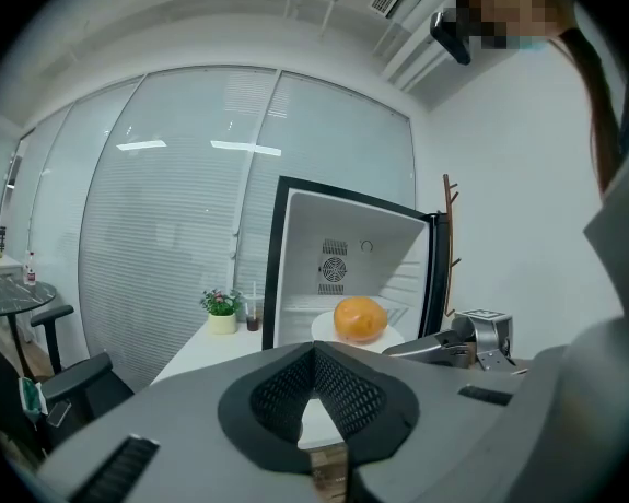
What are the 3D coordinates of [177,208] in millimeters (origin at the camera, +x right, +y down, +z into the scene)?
(-663, -215, 661)

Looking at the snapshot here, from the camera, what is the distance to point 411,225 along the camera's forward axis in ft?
1.31

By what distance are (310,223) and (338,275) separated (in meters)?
0.19

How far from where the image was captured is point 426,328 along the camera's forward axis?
0.36m

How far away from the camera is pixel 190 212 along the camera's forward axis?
678mm

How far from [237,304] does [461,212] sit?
1373 millimetres

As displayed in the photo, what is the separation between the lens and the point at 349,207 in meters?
0.35

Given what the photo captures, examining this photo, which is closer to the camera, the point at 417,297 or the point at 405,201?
the point at 417,297

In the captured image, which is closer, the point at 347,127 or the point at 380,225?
the point at 380,225

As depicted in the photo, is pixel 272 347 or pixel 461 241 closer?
pixel 272 347

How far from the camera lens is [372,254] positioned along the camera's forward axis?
57.3 centimetres

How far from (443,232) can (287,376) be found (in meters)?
0.47

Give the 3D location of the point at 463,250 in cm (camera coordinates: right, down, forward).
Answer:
(90.4, -1.1, 80.0)

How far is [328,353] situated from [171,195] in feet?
3.21

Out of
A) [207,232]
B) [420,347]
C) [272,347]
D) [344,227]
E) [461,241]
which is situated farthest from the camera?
[461,241]

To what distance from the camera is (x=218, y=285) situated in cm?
69.8

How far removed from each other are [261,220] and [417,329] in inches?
29.26

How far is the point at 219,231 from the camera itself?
71.0cm

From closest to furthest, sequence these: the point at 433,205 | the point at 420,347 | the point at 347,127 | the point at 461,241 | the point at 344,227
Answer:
the point at 420,347 → the point at 344,227 → the point at 461,241 → the point at 347,127 → the point at 433,205

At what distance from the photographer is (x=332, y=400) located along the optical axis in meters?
0.07

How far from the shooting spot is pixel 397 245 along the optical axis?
0.48m

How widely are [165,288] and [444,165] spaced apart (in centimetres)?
191.2

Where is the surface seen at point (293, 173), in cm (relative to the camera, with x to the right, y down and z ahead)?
(-10.8, -40.6, 80.9)
